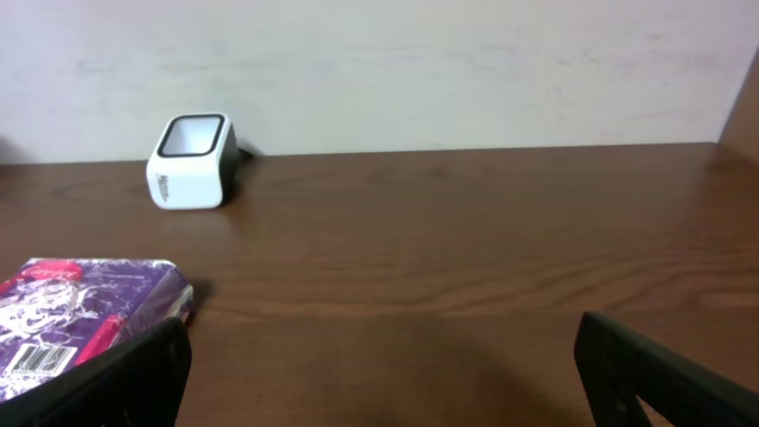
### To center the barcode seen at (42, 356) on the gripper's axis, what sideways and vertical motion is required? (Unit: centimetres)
20 to the left; 10 down

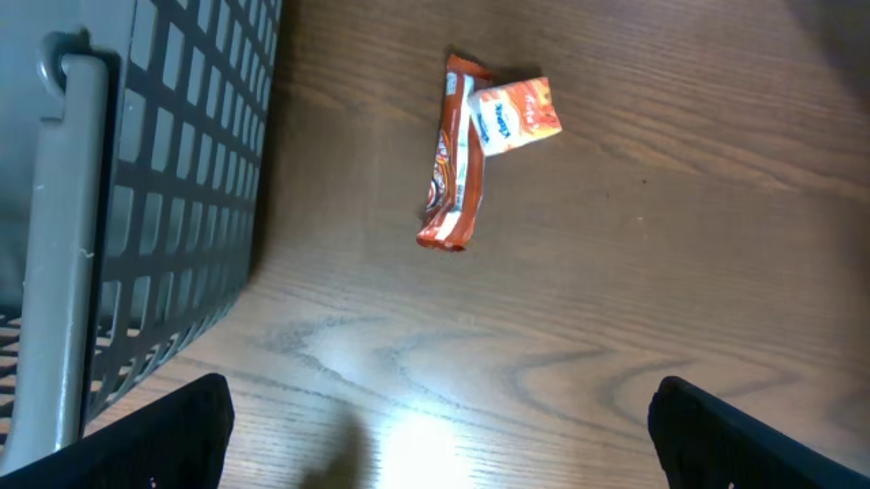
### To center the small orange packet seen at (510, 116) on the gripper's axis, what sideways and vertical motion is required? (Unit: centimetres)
6 to the right; 1 up

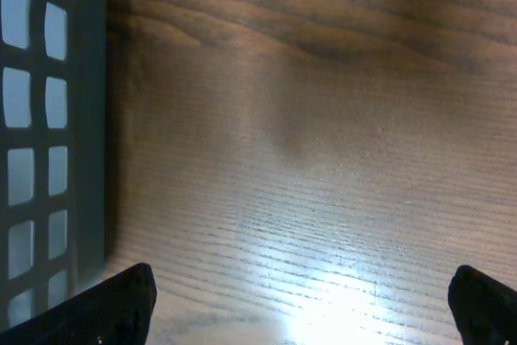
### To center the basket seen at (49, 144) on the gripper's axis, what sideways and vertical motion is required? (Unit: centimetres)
13 to the left; 1 up

